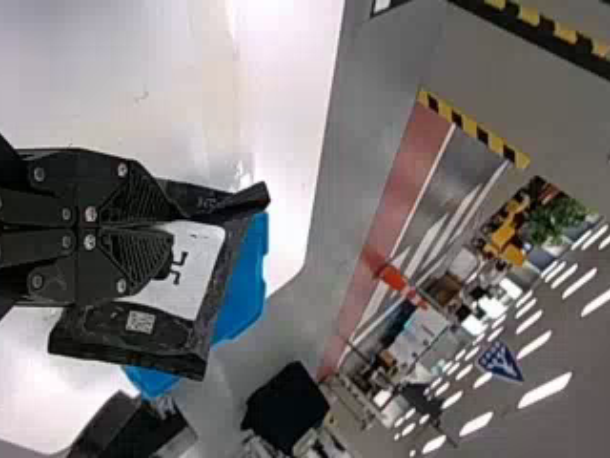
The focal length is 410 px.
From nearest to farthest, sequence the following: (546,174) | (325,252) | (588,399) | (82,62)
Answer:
1. (82,62)
2. (546,174)
3. (325,252)
4. (588,399)

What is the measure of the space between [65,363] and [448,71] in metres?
2.47

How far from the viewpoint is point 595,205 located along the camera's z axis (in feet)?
7.14

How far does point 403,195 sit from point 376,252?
36.22 inches

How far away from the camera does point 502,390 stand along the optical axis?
6.52 metres

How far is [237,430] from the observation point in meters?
5.30

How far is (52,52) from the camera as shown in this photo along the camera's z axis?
0.30m

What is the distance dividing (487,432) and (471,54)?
5.38m

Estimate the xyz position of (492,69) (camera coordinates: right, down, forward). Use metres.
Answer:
(1.015, -0.862, 2.221)

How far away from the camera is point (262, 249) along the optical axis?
58.9cm

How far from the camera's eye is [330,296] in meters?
4.47

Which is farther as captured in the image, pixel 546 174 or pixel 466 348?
pixel 466 348

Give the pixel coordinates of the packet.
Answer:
[172,333]

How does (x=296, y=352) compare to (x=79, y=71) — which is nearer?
(x=79, y=71)

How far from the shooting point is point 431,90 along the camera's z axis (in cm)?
257.0

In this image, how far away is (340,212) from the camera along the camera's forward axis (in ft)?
10.24

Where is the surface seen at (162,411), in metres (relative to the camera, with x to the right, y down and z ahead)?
(-0.928, 1.193, 2.679)

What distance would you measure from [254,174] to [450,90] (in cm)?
224.7
